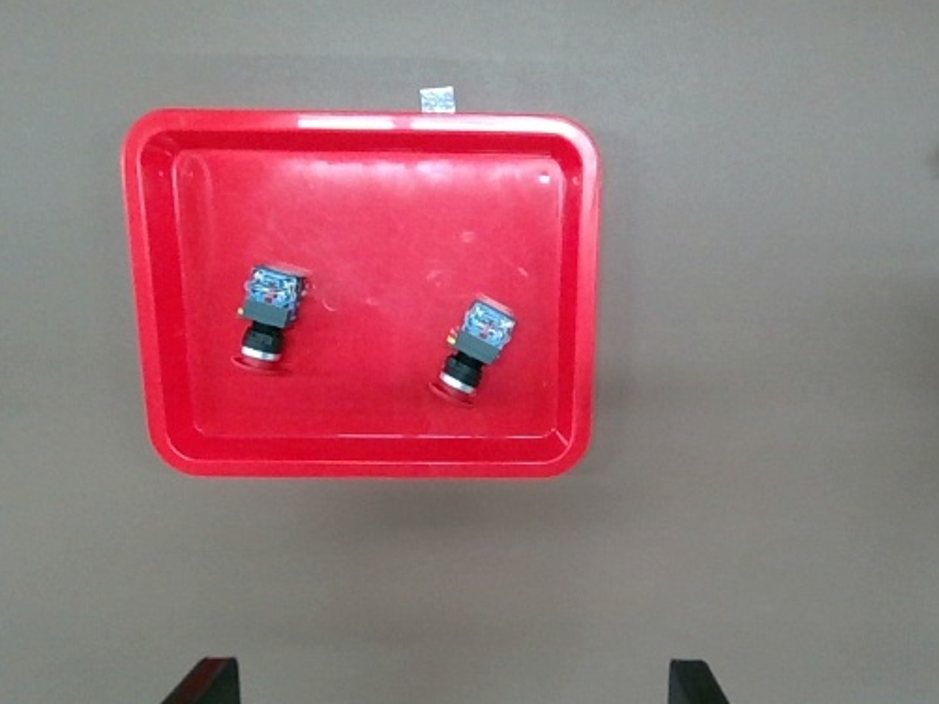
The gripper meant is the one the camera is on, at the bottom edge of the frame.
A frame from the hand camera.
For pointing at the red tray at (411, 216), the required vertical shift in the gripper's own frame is up.
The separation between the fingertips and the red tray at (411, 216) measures 42.7 cm.
